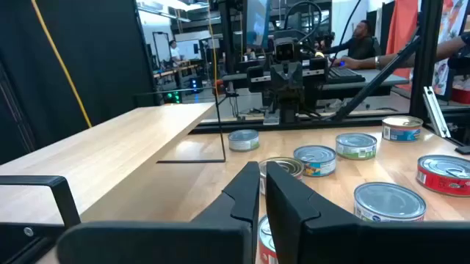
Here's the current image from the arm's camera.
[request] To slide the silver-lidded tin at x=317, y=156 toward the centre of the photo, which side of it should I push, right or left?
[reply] right
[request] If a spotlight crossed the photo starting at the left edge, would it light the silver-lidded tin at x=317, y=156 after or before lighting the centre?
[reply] after
